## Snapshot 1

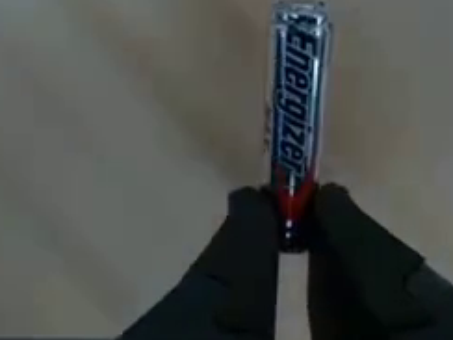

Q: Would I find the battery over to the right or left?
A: Right.
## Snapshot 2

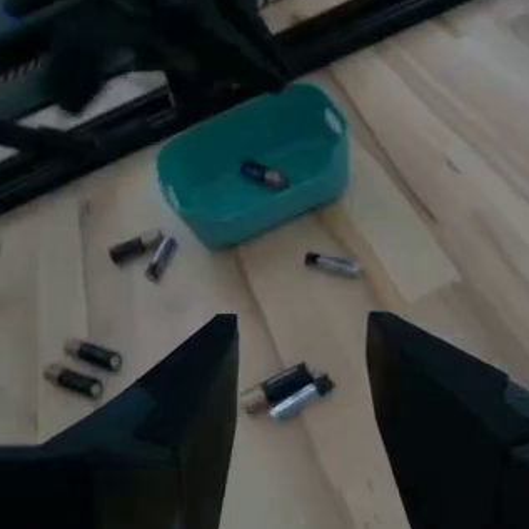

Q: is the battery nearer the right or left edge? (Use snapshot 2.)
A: Left.
